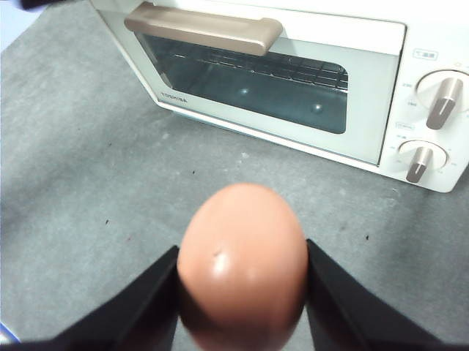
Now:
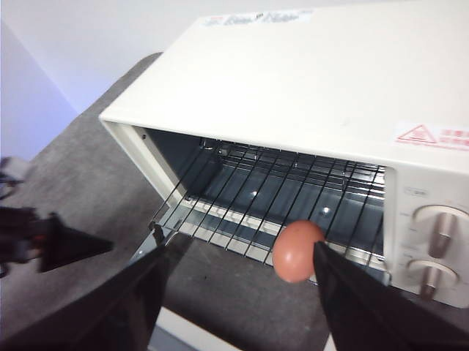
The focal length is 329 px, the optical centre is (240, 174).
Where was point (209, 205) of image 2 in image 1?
[196, 98]
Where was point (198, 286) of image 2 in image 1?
[186, 179]
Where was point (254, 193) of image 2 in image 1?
[244, 89]
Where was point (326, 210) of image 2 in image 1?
[318, 105]
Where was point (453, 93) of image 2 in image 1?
out of view
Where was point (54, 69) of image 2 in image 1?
out of view
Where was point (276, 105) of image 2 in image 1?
out of view
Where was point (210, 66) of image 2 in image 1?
out of view
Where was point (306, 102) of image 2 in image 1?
out of view
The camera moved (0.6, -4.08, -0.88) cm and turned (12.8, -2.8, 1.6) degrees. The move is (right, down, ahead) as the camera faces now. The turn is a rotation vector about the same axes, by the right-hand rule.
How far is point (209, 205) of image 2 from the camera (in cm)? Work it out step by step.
In image 1: (196, 98)
Lens distortion: small
Without the rotation = (196, 98) rotated by (-12.8, 2.8, -1.6) degrees = (212, 174)
Parallax in y = 174 − 205 = -31 px
Pixels from centre = 174 − 174 = 0 px
Depth = (focal length × move down − pixels from centre × move ahead) ÷ parallax = (329 × (-4.08) − 0 × (-0.88)) ÷ (-31) = (-1342.32 − 0) ÷ (-31) = -1342.32 ÷ (-31) = 43.3 cm
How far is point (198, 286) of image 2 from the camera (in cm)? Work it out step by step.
In image 1: (186, 179)
Lens distortion: small
Without the rotation = (186, 179) rotated by (-12.8, 2.8, -1.6) degrees = (202, 255)
Parallax in y = 255 − 286 = -31 px
Pixels from centre = 255 − 174 = 81 px
Depth = (focal length × move down − pixels from centre × move ahead) ÷ parallax = (329 × (-4.08) − 81 × (-0.88)) ÷ (-31) = (-1342.32 − (-71.28)) ÷ (-31) = -1271.04 ÷ (-31) = 41.0 cm
